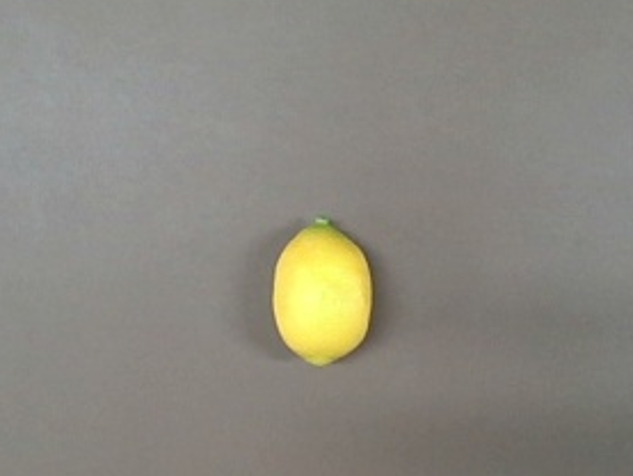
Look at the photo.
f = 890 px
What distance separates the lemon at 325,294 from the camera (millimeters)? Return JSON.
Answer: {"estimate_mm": 542}
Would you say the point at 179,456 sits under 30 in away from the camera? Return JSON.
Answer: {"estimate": true}
